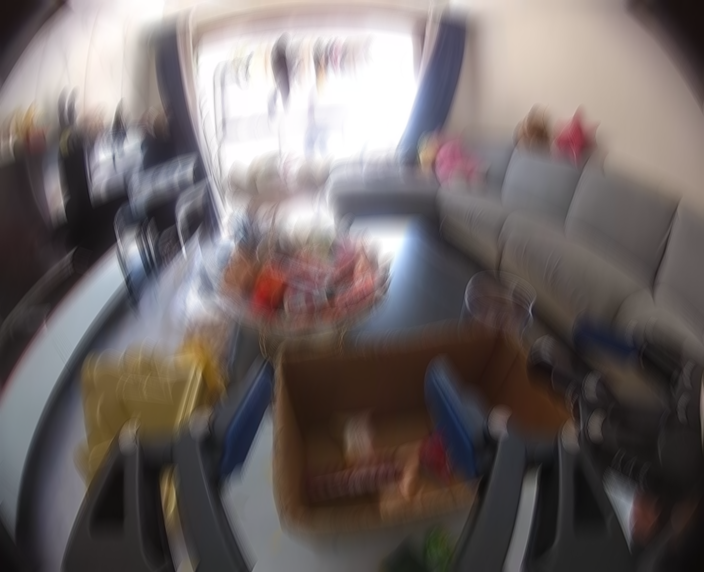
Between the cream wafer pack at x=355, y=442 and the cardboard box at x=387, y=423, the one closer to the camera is the cream wafer pack.
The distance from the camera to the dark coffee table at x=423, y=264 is 71.0 cm.
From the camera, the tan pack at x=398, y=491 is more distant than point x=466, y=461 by 14.5 cm.
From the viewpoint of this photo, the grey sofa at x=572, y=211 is 111.4 cm away.
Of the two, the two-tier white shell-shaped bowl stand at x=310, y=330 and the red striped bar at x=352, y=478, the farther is the two-tier white shell-shaped bowl stand.
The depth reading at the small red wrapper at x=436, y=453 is 25.5 cm.
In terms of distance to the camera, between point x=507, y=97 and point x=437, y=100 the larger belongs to point x=437, y=100.
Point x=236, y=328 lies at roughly 47.2 cm from the camera.
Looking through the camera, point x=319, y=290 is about 39.5 cm away.
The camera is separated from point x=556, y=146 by 123.4 cm.
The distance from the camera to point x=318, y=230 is 67.5 cm.
